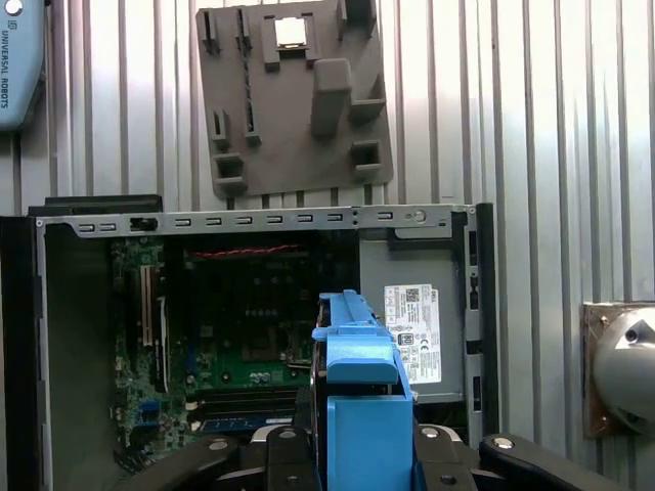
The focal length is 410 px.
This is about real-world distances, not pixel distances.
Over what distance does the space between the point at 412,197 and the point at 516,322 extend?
0.196 metres

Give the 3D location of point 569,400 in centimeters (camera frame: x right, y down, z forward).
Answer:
(29.8, 18.3, 49.0)

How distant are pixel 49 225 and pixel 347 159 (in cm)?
30.1

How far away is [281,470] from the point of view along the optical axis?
9.2 cm

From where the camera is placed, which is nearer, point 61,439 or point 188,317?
point 61,439

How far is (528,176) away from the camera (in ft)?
1.607

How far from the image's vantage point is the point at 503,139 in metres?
0.489

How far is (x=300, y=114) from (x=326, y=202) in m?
0.106

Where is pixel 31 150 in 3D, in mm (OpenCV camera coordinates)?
(-334, -113, 456)

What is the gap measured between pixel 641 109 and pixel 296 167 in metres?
0.435

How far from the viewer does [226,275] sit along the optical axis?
0.447 meters

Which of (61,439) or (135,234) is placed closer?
(135,234)

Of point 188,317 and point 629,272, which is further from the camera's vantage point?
point 629,272

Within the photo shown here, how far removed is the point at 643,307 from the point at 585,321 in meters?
0.072

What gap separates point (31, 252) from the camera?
289 mm

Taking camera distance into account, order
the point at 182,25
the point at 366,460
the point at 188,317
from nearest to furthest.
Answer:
the point at 366,460, the point at 188,317, the point at 182,25

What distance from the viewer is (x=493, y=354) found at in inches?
12.14

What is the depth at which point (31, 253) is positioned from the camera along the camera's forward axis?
0.289 meters

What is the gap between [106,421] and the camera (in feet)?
1.369

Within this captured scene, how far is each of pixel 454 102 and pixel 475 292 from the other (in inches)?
10.87

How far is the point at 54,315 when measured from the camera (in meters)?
0.307

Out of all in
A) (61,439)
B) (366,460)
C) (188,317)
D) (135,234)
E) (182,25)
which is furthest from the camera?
(182,25)

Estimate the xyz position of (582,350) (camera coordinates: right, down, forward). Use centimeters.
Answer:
(31.5, 12.3, 49.1)
